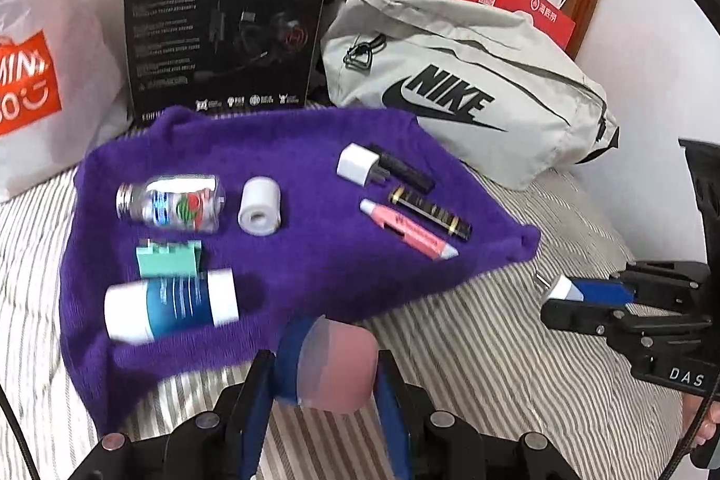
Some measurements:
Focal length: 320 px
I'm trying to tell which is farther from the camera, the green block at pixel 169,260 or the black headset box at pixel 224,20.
black headset box
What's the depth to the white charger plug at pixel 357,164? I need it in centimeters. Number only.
26.5
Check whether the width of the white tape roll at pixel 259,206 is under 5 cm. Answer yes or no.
yes
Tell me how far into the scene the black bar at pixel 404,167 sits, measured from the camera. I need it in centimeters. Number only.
29.3
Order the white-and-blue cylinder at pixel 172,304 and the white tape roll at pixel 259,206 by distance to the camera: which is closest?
white-and-blue cylinder
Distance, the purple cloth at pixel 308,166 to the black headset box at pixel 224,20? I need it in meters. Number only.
0.187
